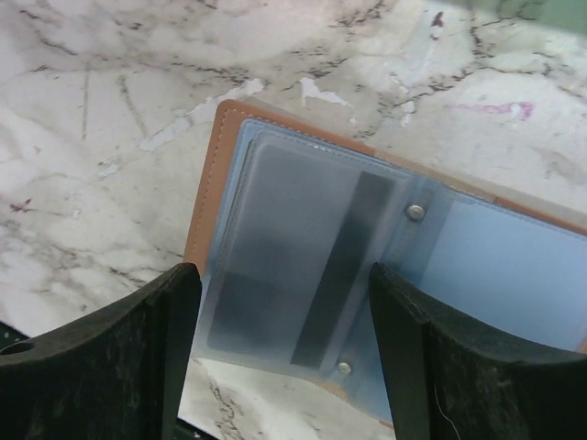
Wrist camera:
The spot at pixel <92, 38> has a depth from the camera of 158 mm.
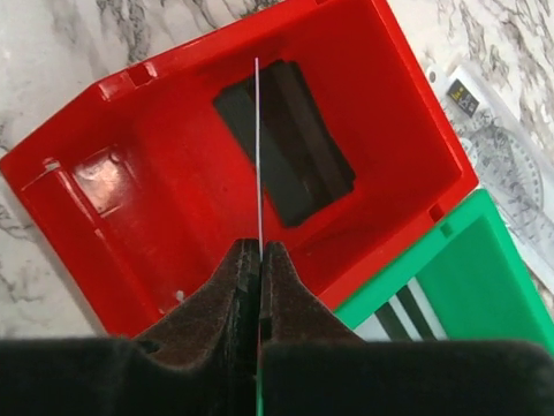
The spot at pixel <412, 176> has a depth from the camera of 264 mm.
